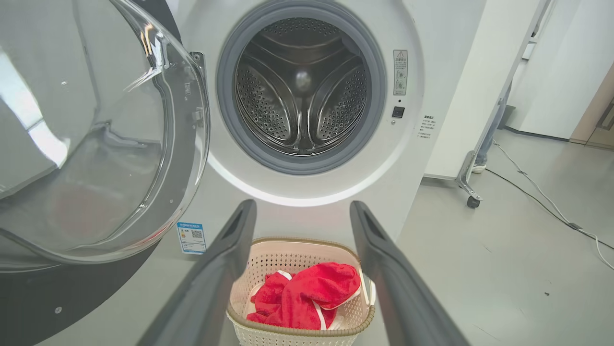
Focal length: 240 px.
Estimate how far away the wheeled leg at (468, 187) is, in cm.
119.5
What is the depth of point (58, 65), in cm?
18.1
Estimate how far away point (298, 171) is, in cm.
52.5
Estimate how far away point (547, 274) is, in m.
0.775
